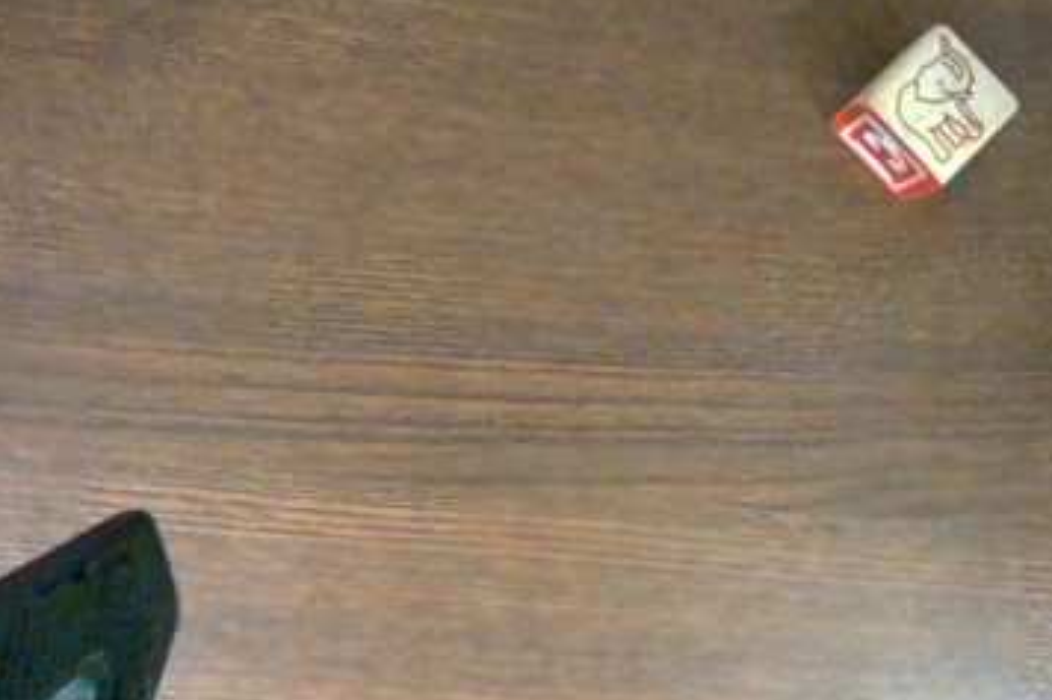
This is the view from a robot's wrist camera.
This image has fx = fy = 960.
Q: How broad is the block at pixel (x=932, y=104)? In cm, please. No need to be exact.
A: 4 centimetres
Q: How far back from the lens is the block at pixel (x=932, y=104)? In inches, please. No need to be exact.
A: 10 inches
